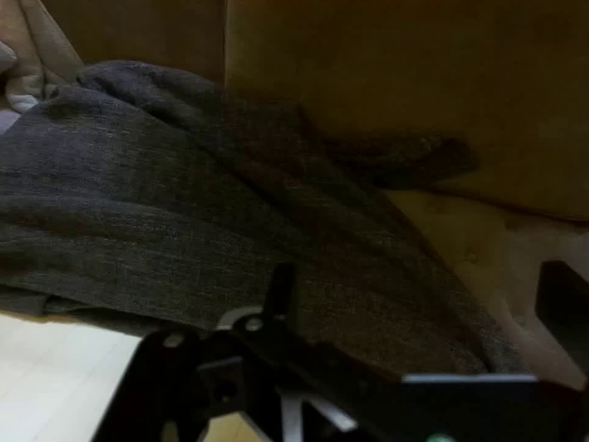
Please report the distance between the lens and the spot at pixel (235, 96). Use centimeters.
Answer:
86.1 centimeters
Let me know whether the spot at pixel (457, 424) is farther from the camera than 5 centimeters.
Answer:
yes
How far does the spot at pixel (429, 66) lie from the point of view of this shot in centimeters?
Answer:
74.0 centimeters
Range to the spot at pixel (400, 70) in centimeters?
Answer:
75.7 centimeters
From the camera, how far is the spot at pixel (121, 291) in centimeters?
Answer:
74.0 centimeters
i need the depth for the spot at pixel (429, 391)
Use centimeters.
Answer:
9.1 centimeters
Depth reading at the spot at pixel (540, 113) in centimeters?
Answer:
72.3 centimeters
